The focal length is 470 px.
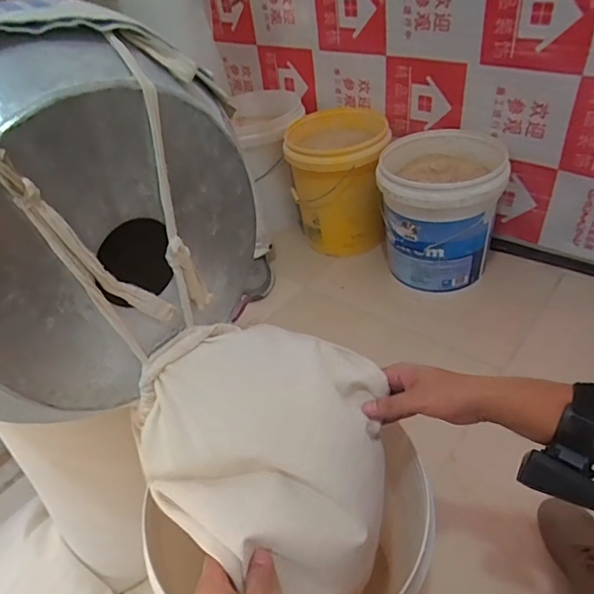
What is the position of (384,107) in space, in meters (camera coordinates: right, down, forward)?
(0.272, -0.588, 1.458)

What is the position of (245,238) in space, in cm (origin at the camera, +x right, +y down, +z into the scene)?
(-5.6, -6.4, 51.3)

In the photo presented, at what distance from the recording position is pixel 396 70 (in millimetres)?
1373

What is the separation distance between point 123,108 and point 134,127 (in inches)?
0.65

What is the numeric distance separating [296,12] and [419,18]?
40.6 centimetres

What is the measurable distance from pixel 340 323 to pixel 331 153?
1.530 ft

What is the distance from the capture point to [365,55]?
1.389 metres

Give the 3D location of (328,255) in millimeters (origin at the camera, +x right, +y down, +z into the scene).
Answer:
(103, -138, 1553)

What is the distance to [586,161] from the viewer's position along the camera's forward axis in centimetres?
116.8

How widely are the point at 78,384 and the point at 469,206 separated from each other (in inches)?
37.33

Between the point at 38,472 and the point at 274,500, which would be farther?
the point at 38,472

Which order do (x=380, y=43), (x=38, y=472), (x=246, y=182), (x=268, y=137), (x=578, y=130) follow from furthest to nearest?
(x=268, y=137) > (x=380, y=43) > (x=578, y=130) > (x=38, y=472) > (x=246, y=182)

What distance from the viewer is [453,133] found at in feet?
4.241

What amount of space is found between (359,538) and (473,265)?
0.963m

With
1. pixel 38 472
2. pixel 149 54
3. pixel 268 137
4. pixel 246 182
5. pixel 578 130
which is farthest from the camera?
pixel 268 137

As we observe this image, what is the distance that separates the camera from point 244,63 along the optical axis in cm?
171.6

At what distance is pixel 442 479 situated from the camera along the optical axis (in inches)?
36.57

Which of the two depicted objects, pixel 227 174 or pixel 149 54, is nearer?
pixel 149 54

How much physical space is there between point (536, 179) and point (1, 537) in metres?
1.449

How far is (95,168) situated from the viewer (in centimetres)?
36.2

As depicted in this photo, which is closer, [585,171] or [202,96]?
[202,96]

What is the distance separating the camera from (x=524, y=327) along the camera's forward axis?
1.196m

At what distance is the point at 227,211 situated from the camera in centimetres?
48.0
